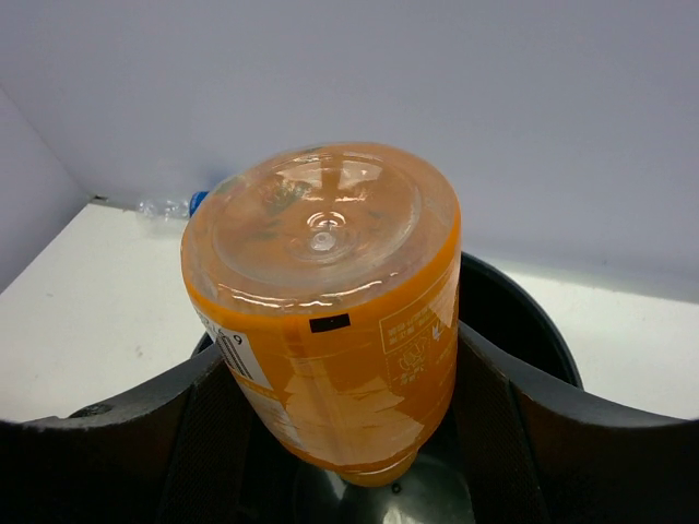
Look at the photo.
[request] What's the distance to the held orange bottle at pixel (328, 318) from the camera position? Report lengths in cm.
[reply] The held orange bottle at pixel (328, 318) sits about 8.4 cm away.
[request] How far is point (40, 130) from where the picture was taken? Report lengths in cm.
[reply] I'd say 72.7 cm.
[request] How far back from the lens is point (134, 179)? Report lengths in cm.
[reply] I'd estimate 74.6 cm.
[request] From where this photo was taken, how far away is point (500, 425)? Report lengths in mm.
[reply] Roughly 94 mm from the viewpoint.
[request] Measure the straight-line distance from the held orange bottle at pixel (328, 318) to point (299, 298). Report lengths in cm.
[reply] Looks like 0.7 cm.
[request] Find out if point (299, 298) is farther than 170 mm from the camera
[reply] No
